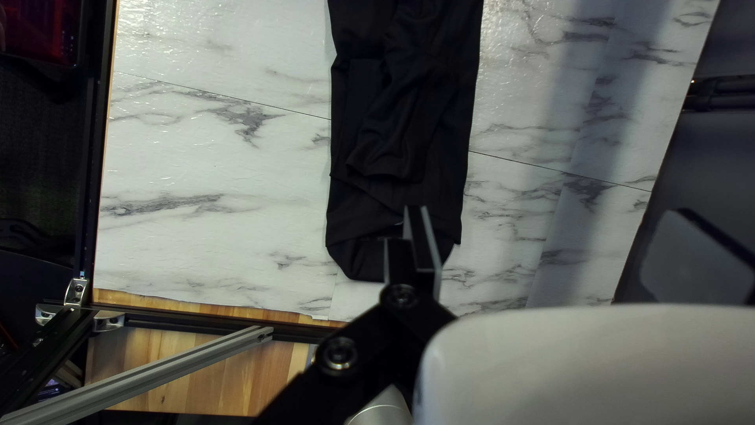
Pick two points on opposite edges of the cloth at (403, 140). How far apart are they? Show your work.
True size ≈ 18.6 cm
Edges: (331, 139), (468, 141)
Apparent size = √((468 - 331)² + (141 - 139)²) = 137 px
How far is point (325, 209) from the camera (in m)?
0.559
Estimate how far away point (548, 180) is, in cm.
61.1
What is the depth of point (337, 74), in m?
0.508
